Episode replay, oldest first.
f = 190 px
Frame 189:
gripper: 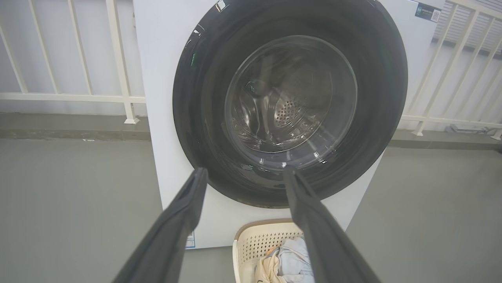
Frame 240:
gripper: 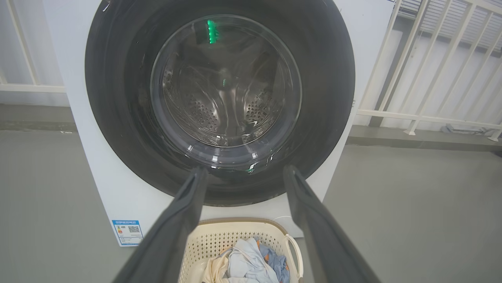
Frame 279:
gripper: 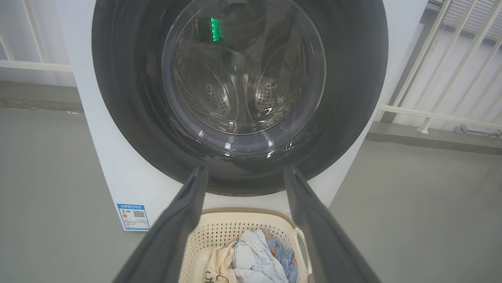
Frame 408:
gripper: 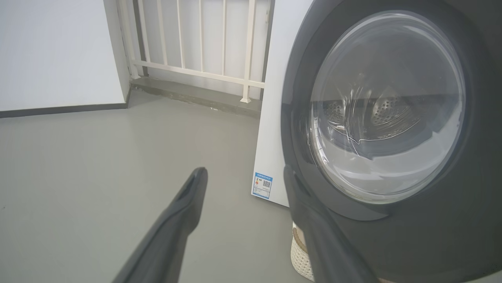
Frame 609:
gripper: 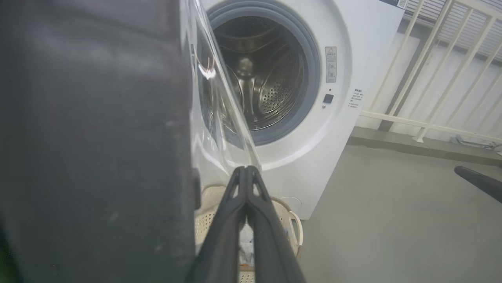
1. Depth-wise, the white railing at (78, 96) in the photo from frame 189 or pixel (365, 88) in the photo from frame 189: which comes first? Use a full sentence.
Between the white railing at (78, 96) in the photo from frame 189 and pixel (365, 88) in the photo from frame 189, the one closer to the camera is pixel (365, 88) in the photo from frame 189.
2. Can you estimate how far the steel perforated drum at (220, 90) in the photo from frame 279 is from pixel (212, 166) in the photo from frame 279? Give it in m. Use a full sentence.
The 3D distance between pixel (212, 166) in the photo from frame 279 and the steel perforated drum at (220, 90) in the photo from frame 279 comes to 0.157 metres.
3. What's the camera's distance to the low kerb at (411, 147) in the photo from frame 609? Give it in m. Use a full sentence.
Looking through the camera, the low kerb at (411, 147) in the photo from frame 609 is about 1.341 metres away.
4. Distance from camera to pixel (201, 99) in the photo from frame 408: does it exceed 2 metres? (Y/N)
N
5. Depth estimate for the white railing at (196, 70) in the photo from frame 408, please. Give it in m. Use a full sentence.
The estimated depth of the white railing at (196, 70) in the photo from frame 408 from the camera is 1.448 metres.
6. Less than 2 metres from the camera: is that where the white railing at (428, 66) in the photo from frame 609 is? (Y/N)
Y
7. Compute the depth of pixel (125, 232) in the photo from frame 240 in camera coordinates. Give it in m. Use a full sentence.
The picture puts pixel (125, 232) in the photo from frame 240 at a depth of 0.509 metres.
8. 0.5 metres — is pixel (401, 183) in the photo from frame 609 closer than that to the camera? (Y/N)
N
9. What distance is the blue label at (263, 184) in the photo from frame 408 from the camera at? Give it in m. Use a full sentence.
The blue label at (263, 184) in the photo from frame 408 sits 0.692 metres from the camera.
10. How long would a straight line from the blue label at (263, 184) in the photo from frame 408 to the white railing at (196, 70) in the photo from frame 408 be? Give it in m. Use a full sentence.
The real-world distance between the blue label at (263, 184) in the photo from frame 408 and the white railing at (196, 70) in the photo from frame 408 is approximately 1.095 metres.
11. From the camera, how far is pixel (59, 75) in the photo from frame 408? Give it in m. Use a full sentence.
From the lens, pixel (59, 75) in the photo from frame 408 is about 1.122 metres away.
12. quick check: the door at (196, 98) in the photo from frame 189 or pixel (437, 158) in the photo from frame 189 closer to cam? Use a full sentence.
In the comparison between the door at (196, 98) in the photo from frame 189 and pixel (437, 158) in the photo from frame 189, the closer to the camera is the door at (196, 98) in the photo from frame 189.
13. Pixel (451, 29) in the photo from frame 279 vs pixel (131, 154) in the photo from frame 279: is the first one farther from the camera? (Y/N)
Y
